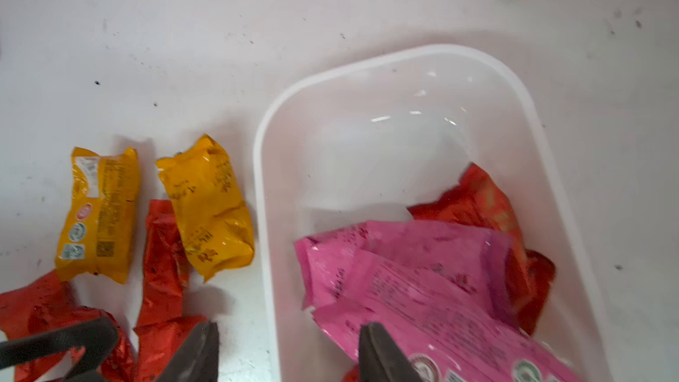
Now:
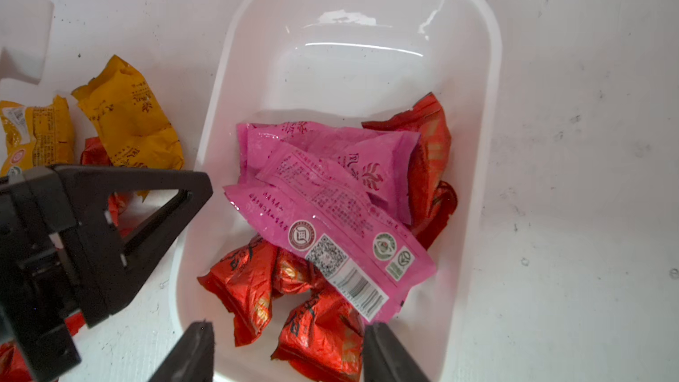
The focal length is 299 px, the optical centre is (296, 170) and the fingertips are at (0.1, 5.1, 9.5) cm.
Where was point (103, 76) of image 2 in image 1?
[190, 153]
